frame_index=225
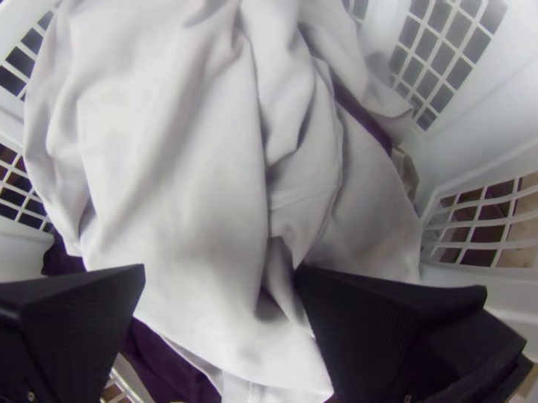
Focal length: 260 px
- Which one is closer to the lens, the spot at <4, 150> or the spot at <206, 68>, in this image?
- the spot at <206, 68>
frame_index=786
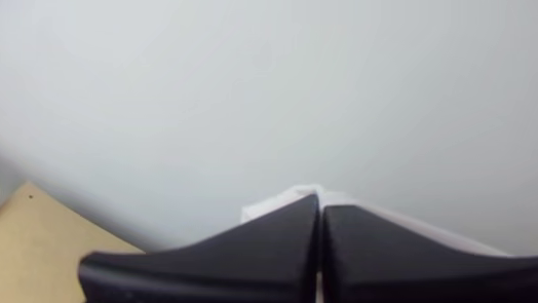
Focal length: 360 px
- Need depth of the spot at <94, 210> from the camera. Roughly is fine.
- approx. 61 centimetres
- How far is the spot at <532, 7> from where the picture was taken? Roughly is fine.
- approx. 47 centimetres
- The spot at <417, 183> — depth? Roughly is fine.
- approx. 58 centimetres
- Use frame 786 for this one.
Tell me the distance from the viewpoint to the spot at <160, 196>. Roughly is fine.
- approx. 60 centimetres
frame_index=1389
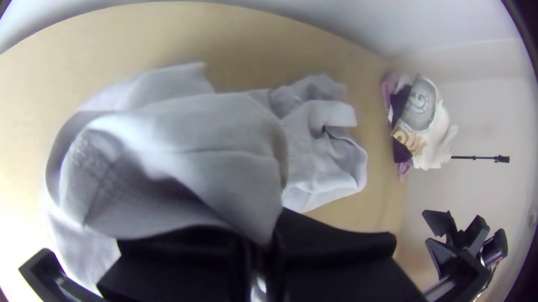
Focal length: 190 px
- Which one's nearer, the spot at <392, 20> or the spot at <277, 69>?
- the spot at <277, 69>
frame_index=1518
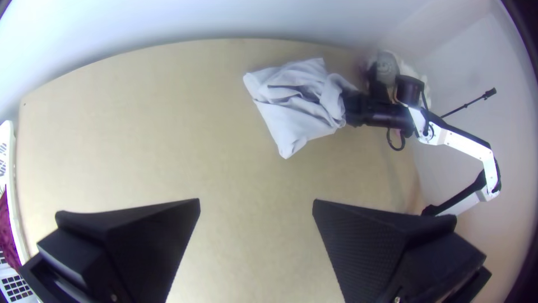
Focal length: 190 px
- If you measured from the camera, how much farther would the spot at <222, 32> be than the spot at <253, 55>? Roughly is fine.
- approx. 7 centimetres
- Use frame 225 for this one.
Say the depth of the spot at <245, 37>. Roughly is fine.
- approx. 10 centimetres
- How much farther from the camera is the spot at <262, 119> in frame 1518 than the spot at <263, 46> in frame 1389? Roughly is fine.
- 13 centimetres
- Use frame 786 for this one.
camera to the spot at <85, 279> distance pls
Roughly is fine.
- approx. 4 centimetres
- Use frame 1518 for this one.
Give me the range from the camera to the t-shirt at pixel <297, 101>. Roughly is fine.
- approx. 37 centimetres
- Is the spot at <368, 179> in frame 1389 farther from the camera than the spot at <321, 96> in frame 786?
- no
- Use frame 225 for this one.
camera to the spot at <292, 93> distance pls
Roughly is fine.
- approx. 10 centimetres
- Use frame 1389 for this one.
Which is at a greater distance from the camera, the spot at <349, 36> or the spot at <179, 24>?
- the spot at <349, 36>
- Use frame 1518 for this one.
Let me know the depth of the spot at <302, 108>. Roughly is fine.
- approx. 37 centimetres
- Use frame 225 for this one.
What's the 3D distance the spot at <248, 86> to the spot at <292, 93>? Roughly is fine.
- approx. 2 centimetres
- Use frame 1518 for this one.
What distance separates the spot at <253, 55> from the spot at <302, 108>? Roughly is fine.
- approx. 19 centimetres
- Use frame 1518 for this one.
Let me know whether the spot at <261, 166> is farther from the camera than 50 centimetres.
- no
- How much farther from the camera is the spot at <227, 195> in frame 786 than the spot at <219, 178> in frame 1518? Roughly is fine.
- 28 centimetres
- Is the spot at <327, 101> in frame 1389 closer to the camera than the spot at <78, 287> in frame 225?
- no
